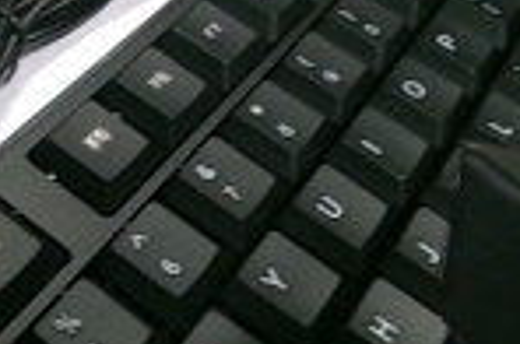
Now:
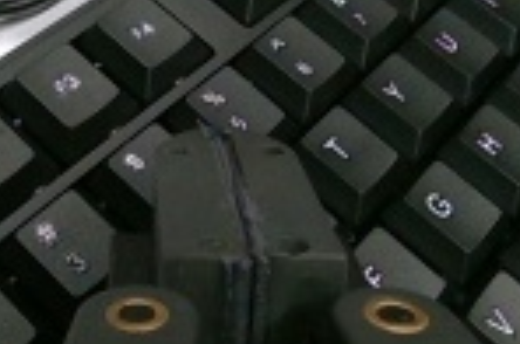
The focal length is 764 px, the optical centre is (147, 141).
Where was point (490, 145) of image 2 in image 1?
[385, 331]
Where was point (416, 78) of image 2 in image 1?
[298, 259]
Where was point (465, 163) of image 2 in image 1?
out of view
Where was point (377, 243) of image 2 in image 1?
out of view
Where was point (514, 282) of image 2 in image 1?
out of view
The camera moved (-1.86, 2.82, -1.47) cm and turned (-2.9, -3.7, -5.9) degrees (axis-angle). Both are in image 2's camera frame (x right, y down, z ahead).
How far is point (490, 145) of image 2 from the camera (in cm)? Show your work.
Same point in image 1: (385, 331)
Lens distortion: small
With the camera's turn undone = (385, 331) rotated by (2.9, 3.7, 5.9) degrees = (418, 320)
Disparity in y = 320 - 145 = 175 px
Pixels from centre = 320 - 141 = 179 px
Depth = (focal length * move down - pixels from centre * move ahead) / disparity = (764 * 2.82 - 179 * (-1.47)) / 175 = (2154.48 - (-263.13)) / 175 = 2417.61 / 175 = 13.8 cm
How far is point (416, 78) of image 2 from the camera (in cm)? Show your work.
Same point in image 1: (298, 259)
Lens distortion: small
With the camera's turn undone = (298, 259) rotated by (2.9, 3.7, 5.9) degrees = (338, 239)
Disparity in y = 239 - 78 = 161 px
Pixels from centre = 239 - 141 = 98 px
Depth = (focal length * move down - pixels from centre * move ahead) / disparity = (764 * 2.82 - 98 * (-1.47)) / 161 = (2154.48 - (-144.06)) / 161 = 2298.54 / 161 = 14.3 cm
